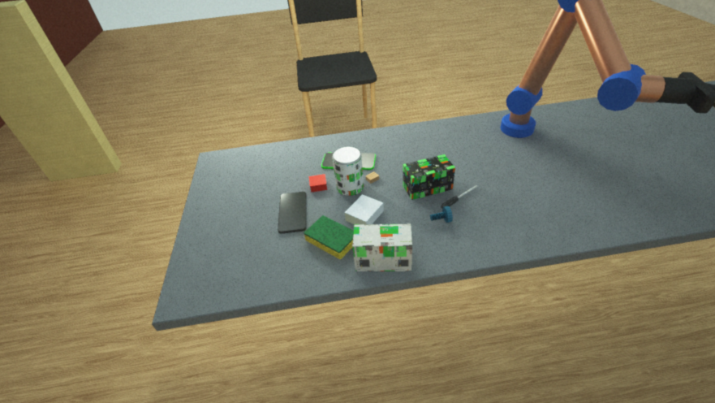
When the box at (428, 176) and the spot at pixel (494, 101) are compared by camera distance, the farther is the spot at pixel (494, 101).
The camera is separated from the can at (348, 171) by 97 cm.
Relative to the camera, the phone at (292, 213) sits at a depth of 98 cm.
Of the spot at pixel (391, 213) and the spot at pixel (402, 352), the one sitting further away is the spot at pixel (402, 352).
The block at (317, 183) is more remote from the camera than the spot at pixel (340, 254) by 18 cm.
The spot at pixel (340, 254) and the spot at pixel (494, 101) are 229 cm apart.
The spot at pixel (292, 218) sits 97 cm from the camera.
